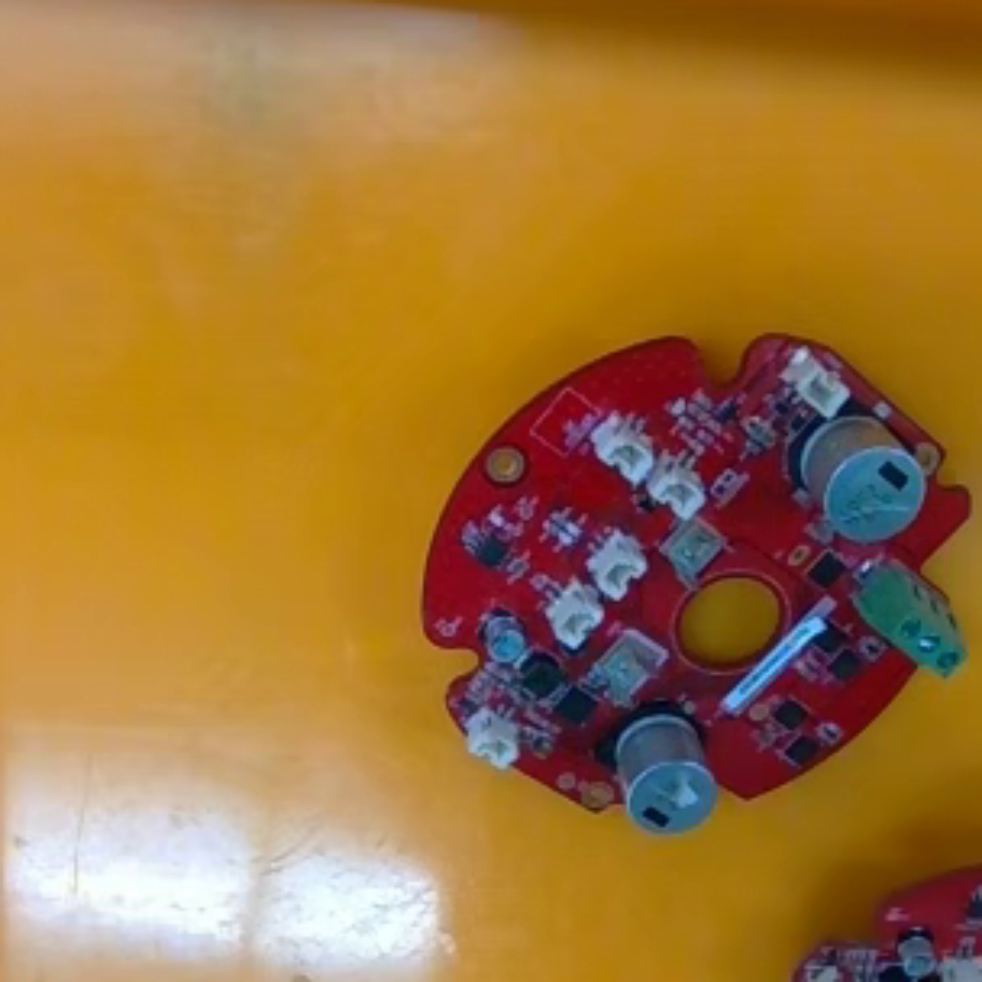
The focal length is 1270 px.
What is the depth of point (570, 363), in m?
0.21
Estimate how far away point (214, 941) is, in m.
0.26
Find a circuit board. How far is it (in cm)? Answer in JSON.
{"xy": [570, 560], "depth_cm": 21.0}
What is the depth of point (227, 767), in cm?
23.9
